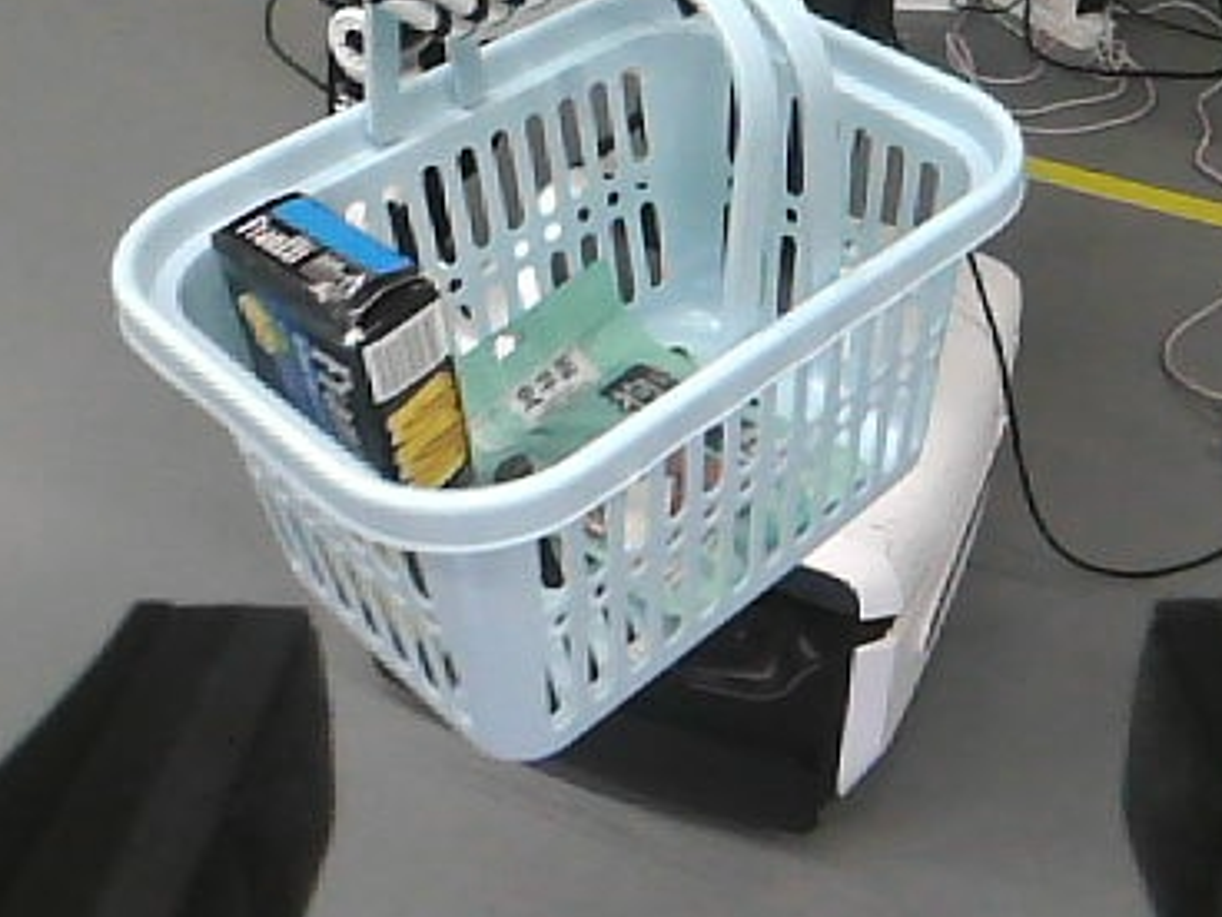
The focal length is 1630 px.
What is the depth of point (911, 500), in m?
1.223
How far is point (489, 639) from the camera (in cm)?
59.3
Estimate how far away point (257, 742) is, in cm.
11.0
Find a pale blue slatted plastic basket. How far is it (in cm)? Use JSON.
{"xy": [619, 157], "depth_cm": 74.5}
